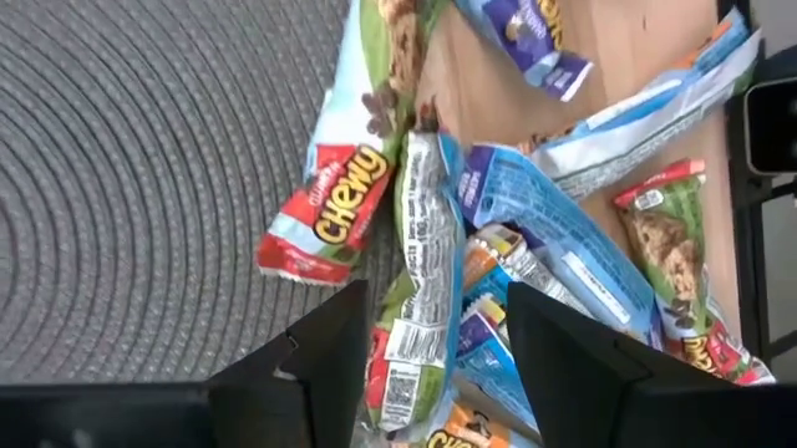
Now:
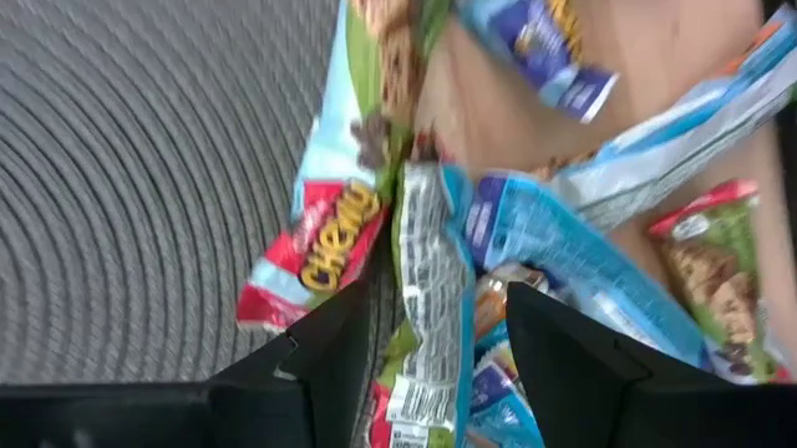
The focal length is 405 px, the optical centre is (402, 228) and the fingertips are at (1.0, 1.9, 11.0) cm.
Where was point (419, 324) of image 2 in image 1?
[417, 272]
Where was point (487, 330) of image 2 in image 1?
[473, 284]
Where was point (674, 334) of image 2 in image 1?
[631, 290]
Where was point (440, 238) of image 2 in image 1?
[436, 198]
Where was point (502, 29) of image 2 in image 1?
[494, 16]
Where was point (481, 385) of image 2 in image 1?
[466, 332]
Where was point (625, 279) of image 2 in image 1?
[592, 241]
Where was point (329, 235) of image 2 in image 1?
[340, 193]
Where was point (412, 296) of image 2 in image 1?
[412, 247]
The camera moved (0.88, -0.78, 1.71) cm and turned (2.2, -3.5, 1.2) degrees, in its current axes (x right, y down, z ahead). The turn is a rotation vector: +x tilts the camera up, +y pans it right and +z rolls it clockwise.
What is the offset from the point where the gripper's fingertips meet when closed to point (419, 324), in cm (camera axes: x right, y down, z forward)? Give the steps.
In image 1: (417, 272)
Lens distortion: small
Corrected for the turn = (417, 272) rotated by (-2.2, 3.5, -1.2) degrees = (443, 287)
Disparity in y = 287 - 324 = -37 px
Pixels from centre = 287 - 228 = 59 px
Depth = (focal length × move down - pixels from centre × move ahead) / disparity = (405 × (-0.78) - 59 × 1.71) / (-37) = (-315.9 - 100.89) / (-37) = -416.79 / (-37) = 11.3 cm
Right of the camera = (x - centre x) × depth / focal length = (419 - 402) × 11.3 / 405 = 0.5 cm
Down from the camera = (y - centre y) × depth / focal length = (324 - 228) × 11.3 / 405 = 2.7 cm
Offset = (right, down, depth) - fingertips = (0.5, 2.7, 11.3) - (1.0, 1.9, 11.0) = (-0.5, 0.8, 0.3) cm
Would the fingertips close on that exact spot? yes
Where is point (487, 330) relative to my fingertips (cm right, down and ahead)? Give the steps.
In image 1: (473, 284)
Lens distortion: small
Corrected for the turn = (473, 284) rotated by (-2.2, 3.5, -1.2) degrees = (501, 299)
Disparity in y = 299 - 330 = -31 px
Pixels from centre = 299 - 228 = 71 px
Depth = (focal length × move down - pixels from centre × move ahead) / disparity = (405 × (-0.78) - 71 × 1.71) / (-31) = (-315.9 - 121.41) / (-31) = -437.31 / (-31) = 14.1 cm
Right of the camera = (x - centre x) × depth / focal length = (487 - 402) × 14.1 / 405 = 3.0 cm
Down from the camera = (y - centre y) × depth / focal length = (330 - 228) × 14.1 / 405 = 3.6 cm
Offset = (right, down, depth) - fingertips = (3.0, 3.6, 14.1) - (1.0, 1.9, 11.0) = (2.0, 1.7, 3.1) cm
Would the fingertips close on that exact spot? no
